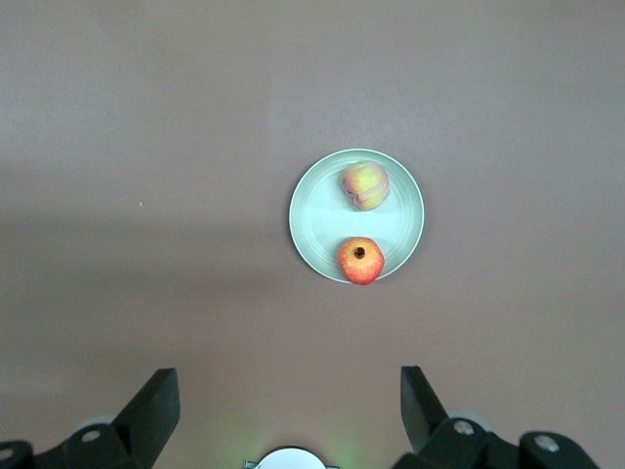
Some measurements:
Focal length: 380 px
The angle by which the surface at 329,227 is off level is 2°.
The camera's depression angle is 81°.
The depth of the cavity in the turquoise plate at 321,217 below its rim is 1.4 cm.
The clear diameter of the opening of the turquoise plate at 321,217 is 21.2 cm.
